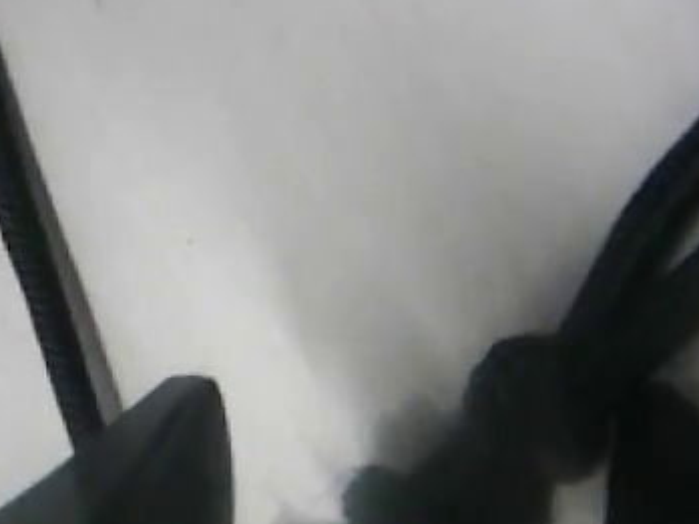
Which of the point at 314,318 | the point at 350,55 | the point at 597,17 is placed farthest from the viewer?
the point at 314,318

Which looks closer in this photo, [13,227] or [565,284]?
[565,284]

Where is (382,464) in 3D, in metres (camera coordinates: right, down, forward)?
(0.005, 0.032, 0.156)

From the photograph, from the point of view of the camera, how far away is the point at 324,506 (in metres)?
0.166

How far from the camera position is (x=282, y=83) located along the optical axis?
0.140 m

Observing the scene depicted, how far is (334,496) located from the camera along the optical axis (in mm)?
164

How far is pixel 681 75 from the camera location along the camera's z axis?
4.28 inches

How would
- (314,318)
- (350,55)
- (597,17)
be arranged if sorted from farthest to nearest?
(314,318) > (350,55) > (597,17)

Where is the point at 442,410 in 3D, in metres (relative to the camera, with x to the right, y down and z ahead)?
(0.014, 0.022, 0.145)

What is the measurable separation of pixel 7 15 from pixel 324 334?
0.073 m

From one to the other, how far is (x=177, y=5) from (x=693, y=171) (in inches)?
3.08

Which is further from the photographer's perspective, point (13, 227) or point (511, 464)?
point (13, 227)

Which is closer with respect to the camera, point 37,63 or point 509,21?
point 509,21

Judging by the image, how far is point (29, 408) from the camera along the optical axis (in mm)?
203

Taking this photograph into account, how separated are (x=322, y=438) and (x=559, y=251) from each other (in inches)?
2.20

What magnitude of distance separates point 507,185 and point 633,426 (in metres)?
0.035

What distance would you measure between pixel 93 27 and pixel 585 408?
0.308 feet

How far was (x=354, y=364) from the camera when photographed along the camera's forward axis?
151mm

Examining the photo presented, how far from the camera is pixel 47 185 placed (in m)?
0.175

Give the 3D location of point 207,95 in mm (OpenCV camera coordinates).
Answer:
(-21, -25, 148)

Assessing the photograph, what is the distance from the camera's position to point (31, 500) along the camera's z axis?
0.285ft

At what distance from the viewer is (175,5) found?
145mm

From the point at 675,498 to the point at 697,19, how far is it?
0.168 ft
